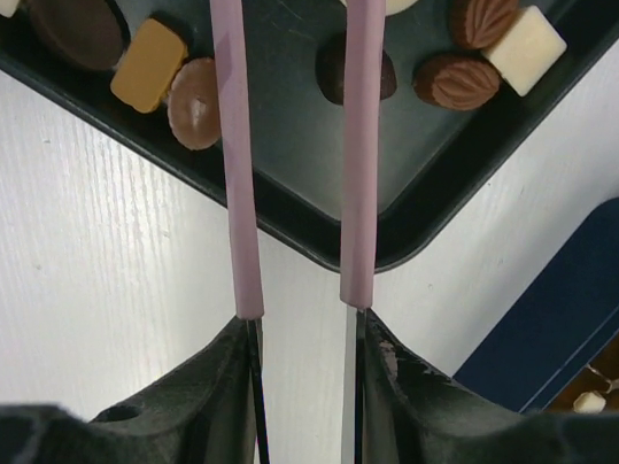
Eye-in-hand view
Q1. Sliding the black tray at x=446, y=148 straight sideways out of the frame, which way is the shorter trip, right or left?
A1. Right

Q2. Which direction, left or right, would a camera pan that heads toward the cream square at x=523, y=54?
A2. Right

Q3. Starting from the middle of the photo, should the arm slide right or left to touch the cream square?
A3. Right

